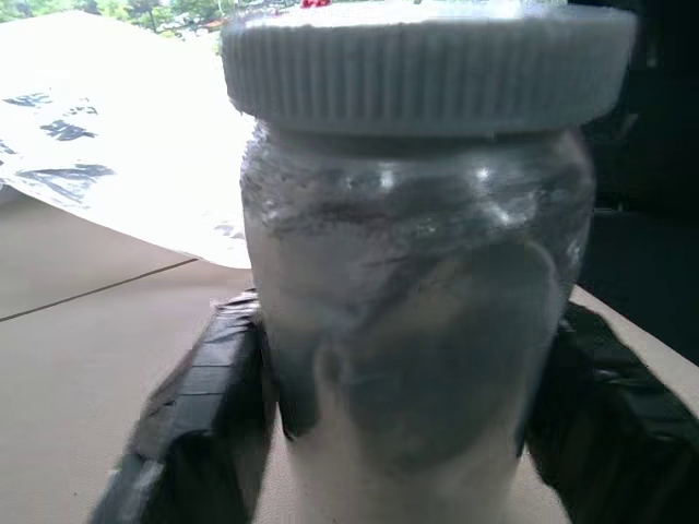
How far is the spot at pixel [27, 359] from me, looking through this camera? Reply in plain English. -> I'd say 161 millimetres.
what is distance between the spot at pixel [439, 475] and the spot at pixel [163, 306]
Reply in plain English. -> Approximately 149 millimetres.
Verify: the spot at pixel [163, 306] has smaller depth from the camera than the spot at pixel [529, 359]. Return a boolean. -> False
